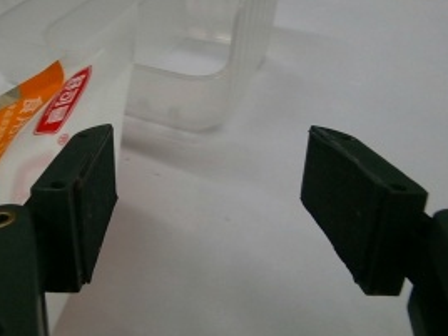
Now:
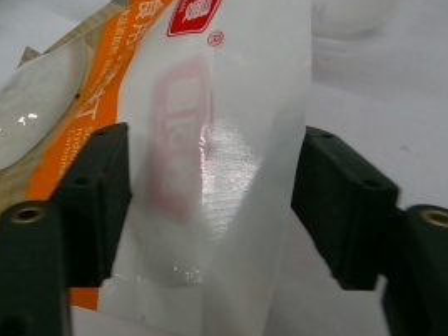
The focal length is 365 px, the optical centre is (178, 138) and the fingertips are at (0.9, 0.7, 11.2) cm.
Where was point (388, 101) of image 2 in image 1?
[220, 182]
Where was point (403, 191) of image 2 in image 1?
[219, 251]
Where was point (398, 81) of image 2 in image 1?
[229, 167]
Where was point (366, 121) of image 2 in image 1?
[203, 197]
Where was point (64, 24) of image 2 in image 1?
out of view
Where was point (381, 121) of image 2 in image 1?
[213, 197]
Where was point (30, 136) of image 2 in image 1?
out of view
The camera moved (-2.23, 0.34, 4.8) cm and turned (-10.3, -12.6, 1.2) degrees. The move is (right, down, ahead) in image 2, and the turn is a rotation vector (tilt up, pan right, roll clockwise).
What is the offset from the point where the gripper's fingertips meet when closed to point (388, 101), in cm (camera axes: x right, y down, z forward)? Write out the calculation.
Match in image 1: (220, 182)
Lens distortion: small
Without the rotation = (220, 182) rotated by (10.3, 12.6, -1.2) degrees = (305, 115)
Disparity in x = 305 - 388 = -83 px
Pixels from centre = 305 - 178 = 127 px
Depth = (focal length * move right - pixels from centre * move ahead) / disparity = (365 * (-2.23) - 127 * 4.8) / (-83) = (-813.95 - 609.6) / (-83) = -1423.55 / (-83) = 17.2 cm
Right of the camera ~ 10.1 cm
Down from the camera ~ -1.8 cm
Offset = (right, down, depth) - fingertips = (10.1, -1.8, 17.2) - (0.9, 0.7, 11.2) = (9.2, -2.5, 6.0) cm
Would closing now pinch that exact spot? no
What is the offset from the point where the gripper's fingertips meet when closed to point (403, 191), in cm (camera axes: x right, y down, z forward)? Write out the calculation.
Match in image 1: (219, 251)
Lens distortion: small
Without the rotation = (219, 251) rotated by (10.3, 12.6, -1.2) degrees = (302, 184)
Disparity in x = 302 - 403 = -101 px
Pixels from centre = 302 - 178 = 124 px
Depth = (focal length * move right - pixels from centre * move ahead) / disparity = (365 * (-2.23) - 124 * 4.8) / (-101) = (-813.95 - 595.2) / (-101) = -1409.15 / (-101) = 14.0 cm
Right of the camera = (x - centre x) * depth / focal length = (403 - 178) * 14.0 / 365 = 8.6 cm
Down from the camera = (y - centre y) * depth / focal length = (191 - 138) * 14.0 / 365 = 2.0 cm
Offset = (right, down, depth) - fingertips = (8.6, 2.0, 14.0) - (0.9, 0.7, 11.2) = (7.7, 1.3, 2.8) cm
Would closing now pinch that exact spot? no
